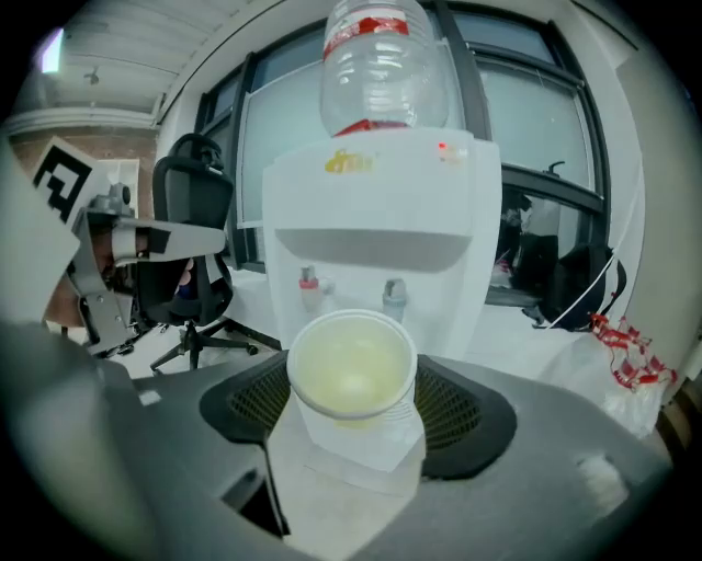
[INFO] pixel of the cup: 352,379
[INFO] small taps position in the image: 394,290
